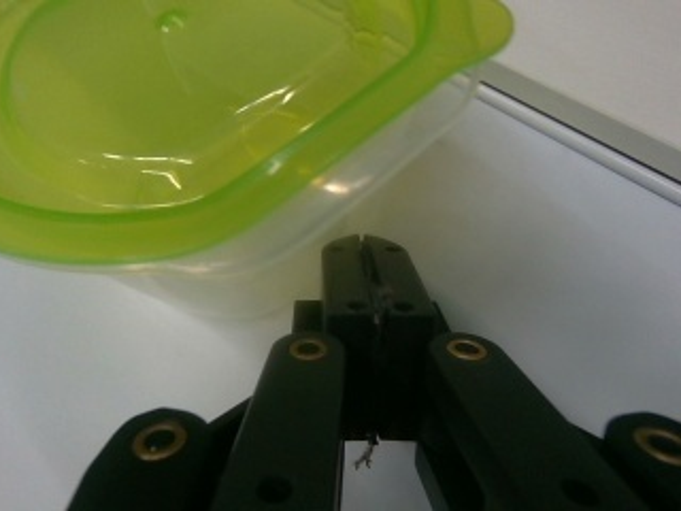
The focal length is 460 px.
* **the point at [177, 358] camera distance (inches):** 4.5
* **3D distance between the point at [273, 273] and the point at [390, 194] (inches):** 1.8
* **lens-to-point at [507, 77] distance (inches):** 5.5
* **the point at [390, 194] or the point at [547, 373] nearer camera:** point at [547, 373]
* **farther from camera (the point at [607, 154] vs the point at [273, 273]):** point at [607, 154]
* **distance from camera to the point at [335, 196] (inches):** 4.8
